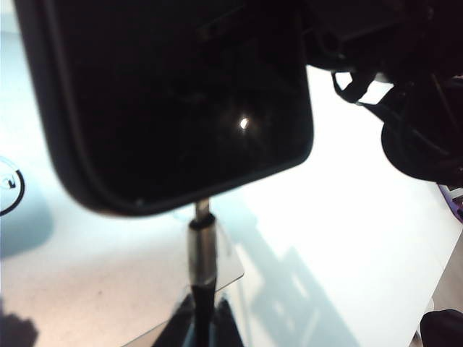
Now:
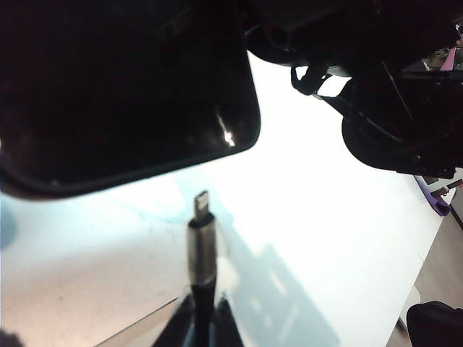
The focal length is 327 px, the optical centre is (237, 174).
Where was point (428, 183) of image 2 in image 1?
[451, 189]
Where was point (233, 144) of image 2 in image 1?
moved
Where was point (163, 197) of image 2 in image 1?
hidden
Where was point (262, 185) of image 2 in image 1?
[285, 189]
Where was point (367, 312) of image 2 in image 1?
[388, 320]
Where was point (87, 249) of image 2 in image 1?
[123, 246]
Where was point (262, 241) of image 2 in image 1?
[285, 245]
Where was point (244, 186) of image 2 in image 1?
[267, 190]
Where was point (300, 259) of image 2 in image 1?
[322, 265]
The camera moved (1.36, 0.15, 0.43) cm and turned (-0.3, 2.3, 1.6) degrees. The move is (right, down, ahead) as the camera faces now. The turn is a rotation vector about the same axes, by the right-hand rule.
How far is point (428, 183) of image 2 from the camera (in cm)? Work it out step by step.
Same point in image 1: (451, 189)
Lens distortion: small
Without the rotation = (451, 189) rotated by (0.3, -2.3, -1.6) degrees = (433, 181)
Shift in x = 433 - 428 = 5 px, too small to triangulate
Estimated depth ≈ 93.0 cm
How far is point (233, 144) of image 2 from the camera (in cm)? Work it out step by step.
Same point in image 1: it moved, so can't triangulate
Estimated depth ≈ 9.3 cm
